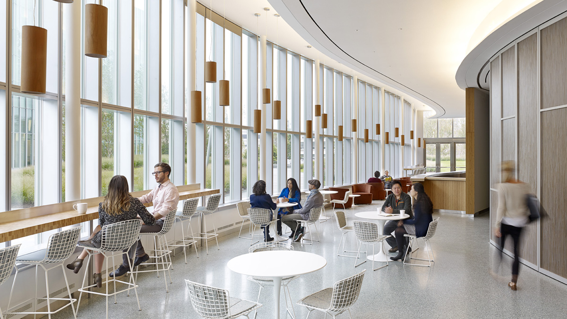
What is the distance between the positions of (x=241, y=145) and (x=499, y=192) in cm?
590

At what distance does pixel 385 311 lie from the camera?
4.02 metres

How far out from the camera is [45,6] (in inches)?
192

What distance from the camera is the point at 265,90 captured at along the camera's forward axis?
829 cm

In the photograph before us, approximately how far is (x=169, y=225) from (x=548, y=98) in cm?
538

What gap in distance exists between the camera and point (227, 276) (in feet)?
17.1

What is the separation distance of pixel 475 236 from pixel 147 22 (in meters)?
7.72

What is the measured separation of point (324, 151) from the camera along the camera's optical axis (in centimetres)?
1333

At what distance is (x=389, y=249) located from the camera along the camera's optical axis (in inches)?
265

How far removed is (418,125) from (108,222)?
23151 millimetres

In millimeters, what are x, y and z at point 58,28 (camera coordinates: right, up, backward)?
(-2916, 1705, -4922)

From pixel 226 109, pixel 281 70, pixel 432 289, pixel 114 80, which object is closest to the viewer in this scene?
pixel 432 289

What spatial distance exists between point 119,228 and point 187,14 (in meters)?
4.98

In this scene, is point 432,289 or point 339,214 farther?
point 339,214

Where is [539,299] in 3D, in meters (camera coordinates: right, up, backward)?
(2.96, -1.62, -4.38)

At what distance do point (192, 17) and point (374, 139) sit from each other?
40.0 ft

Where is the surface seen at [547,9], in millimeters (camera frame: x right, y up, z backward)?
(3229, 1833, -4641)

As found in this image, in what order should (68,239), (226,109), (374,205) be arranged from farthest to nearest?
(374,205) → (226,109) → (68,239)

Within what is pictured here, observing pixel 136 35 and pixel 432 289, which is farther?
pixel 136 35

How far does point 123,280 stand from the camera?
5.15 m

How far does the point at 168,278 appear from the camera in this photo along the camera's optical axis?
5.19 meters

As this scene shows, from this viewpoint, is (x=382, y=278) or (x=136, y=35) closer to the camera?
(x=382, y=278)

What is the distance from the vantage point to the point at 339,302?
2.92 meters
